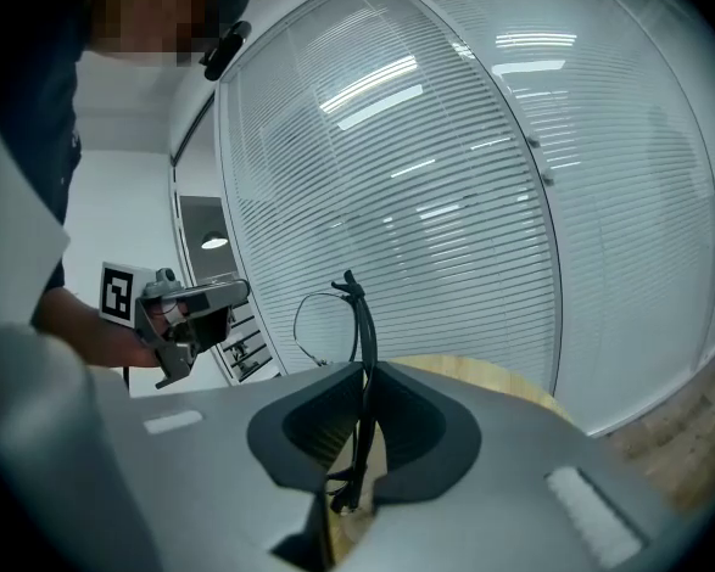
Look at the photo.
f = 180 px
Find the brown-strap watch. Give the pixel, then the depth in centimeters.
This photo doesn't show any brown-strap watch.
From where this photo was taken, how far away is the spot at pixel column 288, row 202?
The camera is 63.4 cm from the spot at pixel column 288, row 202.
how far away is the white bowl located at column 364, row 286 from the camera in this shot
I don't see the white bowl anywhere in the frame.
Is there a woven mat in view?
Nope
Please tell me the depth of the spot at pixel column 475, row 321 as seen from the camera.
45.8 cm or so.
